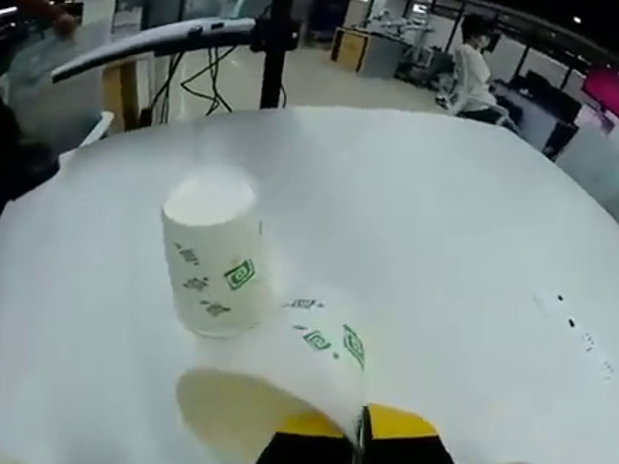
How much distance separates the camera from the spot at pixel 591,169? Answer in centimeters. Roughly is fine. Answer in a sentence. Looking through the camera, the spot at pixel 591,169 is about 54 centimeters away.
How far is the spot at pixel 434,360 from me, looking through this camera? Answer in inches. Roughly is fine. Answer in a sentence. Along the camera's viewing axis, the spot at pixel 434,360 is 7 inches out.
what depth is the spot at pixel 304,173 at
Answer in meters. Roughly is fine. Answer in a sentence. The range from the camera to the spot at pixel 304,173 is 0.34 meters.
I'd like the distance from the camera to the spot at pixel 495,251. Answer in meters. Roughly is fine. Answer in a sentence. The camera is separated from the spot at pixel 495,251 by 0.29 meters.
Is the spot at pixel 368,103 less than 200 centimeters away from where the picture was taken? Nope.
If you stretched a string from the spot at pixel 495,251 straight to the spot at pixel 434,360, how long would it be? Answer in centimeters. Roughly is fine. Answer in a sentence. Taking depth into account, the spot at pixel 495,251 and the spot at pixel 434,360 are 17 centimeters apart.
